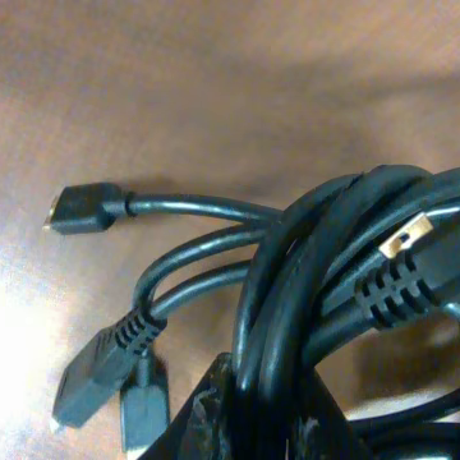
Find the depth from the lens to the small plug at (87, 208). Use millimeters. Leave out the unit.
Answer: 136
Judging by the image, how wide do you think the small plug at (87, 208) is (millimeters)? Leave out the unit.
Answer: 16
